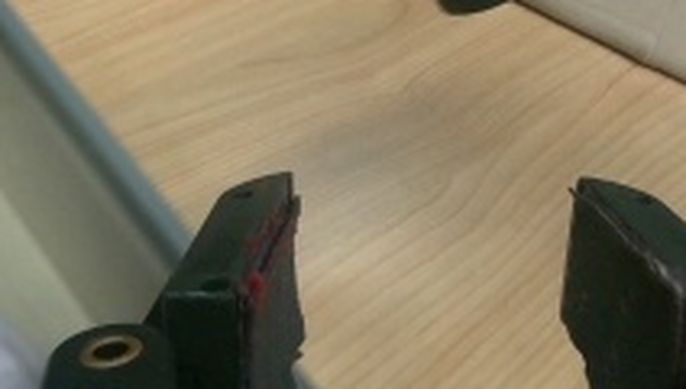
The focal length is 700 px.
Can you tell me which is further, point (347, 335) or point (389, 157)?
point (389, 157)

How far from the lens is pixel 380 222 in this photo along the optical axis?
268mm

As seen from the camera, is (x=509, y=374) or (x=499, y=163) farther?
(x=499, y=163)

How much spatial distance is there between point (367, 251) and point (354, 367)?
0.152 feet

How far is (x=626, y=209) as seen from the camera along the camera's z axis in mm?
90

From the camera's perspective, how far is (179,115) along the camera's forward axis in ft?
0.92

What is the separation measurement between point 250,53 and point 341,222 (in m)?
0.09

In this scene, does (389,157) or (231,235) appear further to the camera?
(389,157)

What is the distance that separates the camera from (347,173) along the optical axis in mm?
279

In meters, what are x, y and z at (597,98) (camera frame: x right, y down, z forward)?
(0.123, -0.046, 0.336)

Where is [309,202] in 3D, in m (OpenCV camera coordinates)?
(-0.013, 0.003, 0.267)

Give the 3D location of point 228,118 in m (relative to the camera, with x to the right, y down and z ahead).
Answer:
(-0.046, -0.030, 0.285)

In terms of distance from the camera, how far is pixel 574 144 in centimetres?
31.5

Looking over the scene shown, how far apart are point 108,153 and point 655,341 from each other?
0.12 meters

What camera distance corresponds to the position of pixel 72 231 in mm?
210

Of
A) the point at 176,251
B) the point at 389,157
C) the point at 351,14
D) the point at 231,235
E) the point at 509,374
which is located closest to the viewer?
the point at 231,235

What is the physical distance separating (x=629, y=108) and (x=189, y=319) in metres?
0.31

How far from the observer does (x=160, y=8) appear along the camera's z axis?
1.036 ft

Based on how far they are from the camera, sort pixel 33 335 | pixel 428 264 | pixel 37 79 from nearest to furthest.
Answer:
pixel 37 79 < pixel 33 335 < pixel 428 264

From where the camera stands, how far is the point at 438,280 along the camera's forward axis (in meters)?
0.26

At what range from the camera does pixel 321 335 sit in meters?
0.23

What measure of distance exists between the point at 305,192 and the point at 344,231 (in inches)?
0.86
